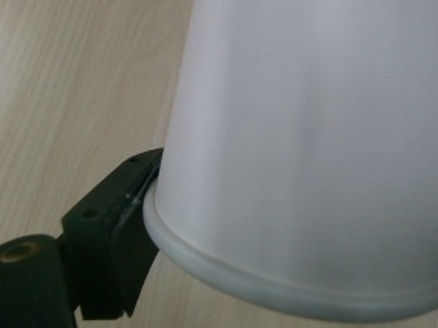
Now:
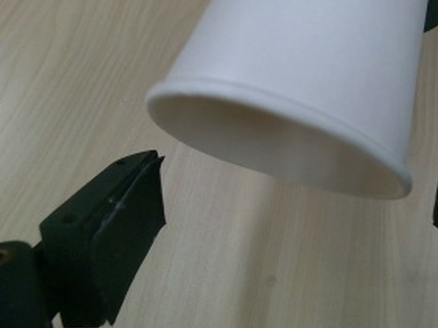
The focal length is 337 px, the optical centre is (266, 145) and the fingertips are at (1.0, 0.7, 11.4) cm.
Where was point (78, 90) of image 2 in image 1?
[54, 22]
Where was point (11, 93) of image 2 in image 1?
out of view
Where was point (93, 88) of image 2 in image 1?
[71, 20]
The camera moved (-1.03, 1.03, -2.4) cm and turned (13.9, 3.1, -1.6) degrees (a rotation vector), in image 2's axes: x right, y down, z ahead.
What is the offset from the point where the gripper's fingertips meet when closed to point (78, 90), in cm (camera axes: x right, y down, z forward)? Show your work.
In image 1: (54, 22)
Lens distortion: small
Corrected for the turn = (54, 22) rotated by (-13.9, -3.1, 1.6) degrees = (44, 100)
Parallax in x = 44 - 78 = -34 px
Pixels from centre = 44 - 266 = -222 px
Depth = (focal length * move right - pixels from centre * move ahead) / parallax = (337 * (-1.03) - (-222) * (-2.4)) / (-34) = (-347.11 - 532.8) / (-34) = -879.91 / (-34) = 25.9 cm
Right of the camera ~ -14.6 cm
Down from the camera ~ -4.3 cm
From the fingertips = (right, down, depth) - fingertips = (-14.6, -4.3, 25.9) - (1.0, 0.7, 11.4) = (-15.6, -5.0, 14.5) cm
Between the fingers? no
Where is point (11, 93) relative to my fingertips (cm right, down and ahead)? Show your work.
In image 1: out of view, so can't triangulate
Estimated depth ~ 24.8 cm
Right of the camera ~ -19.0 cm
Down from the camera ~ -3.9 cm
From the fingertips = (right, down, depth) - fingertips = (-19.0, -3.9, 24.8) - (1.0, 0.7, 11.4) = (-20.0, -4.6, 13.4) cm
Between the fingers? no
